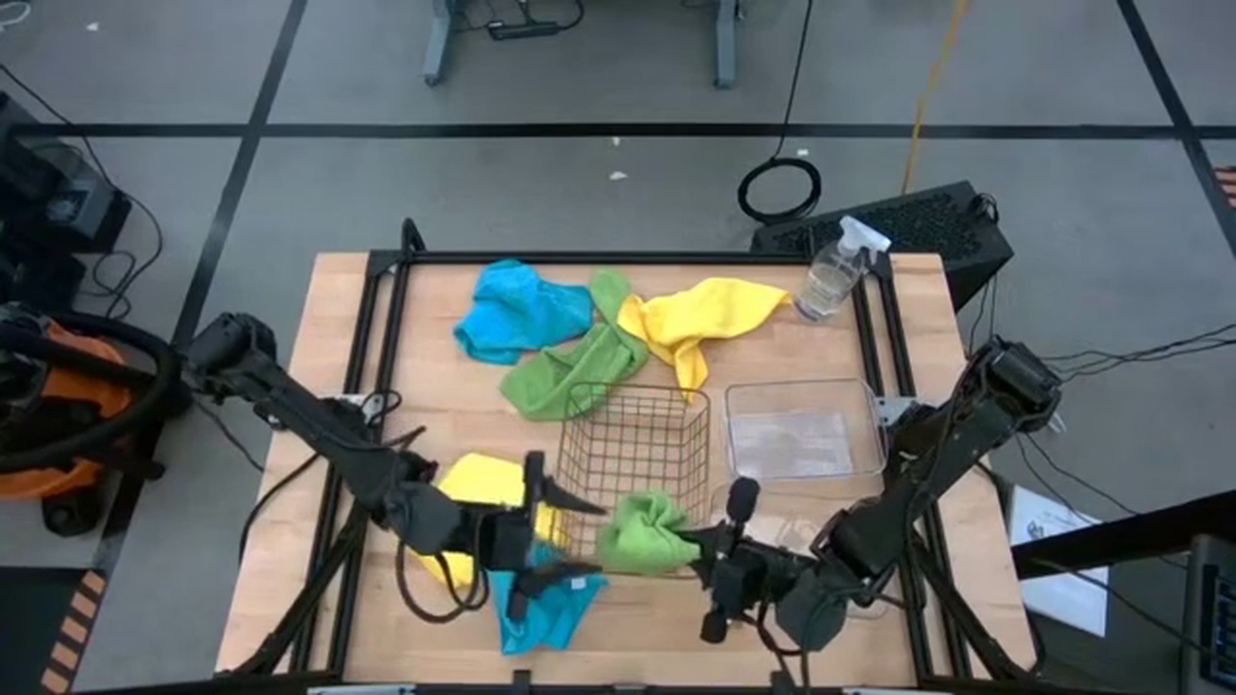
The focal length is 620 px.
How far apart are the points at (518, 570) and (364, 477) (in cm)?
19.8
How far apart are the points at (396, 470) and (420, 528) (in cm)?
11.0
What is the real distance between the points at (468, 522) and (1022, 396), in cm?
60.6
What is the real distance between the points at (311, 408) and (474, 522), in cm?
21.1
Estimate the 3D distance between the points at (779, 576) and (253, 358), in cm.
60.7
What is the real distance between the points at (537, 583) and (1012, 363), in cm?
55.9
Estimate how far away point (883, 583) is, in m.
0.636
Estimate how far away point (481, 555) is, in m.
0.642
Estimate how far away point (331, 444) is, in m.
0.655
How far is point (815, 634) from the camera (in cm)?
58.4
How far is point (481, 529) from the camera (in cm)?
65.1
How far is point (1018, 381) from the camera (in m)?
0.654
